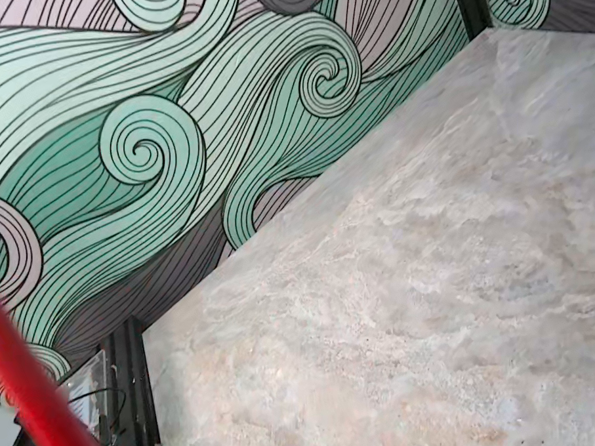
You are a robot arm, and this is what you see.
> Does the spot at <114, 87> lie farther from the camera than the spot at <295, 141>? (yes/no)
no
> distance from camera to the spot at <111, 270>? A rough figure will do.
0.69 metres
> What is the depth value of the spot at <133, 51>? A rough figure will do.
0.59 metres
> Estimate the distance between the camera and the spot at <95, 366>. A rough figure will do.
0.67 metres
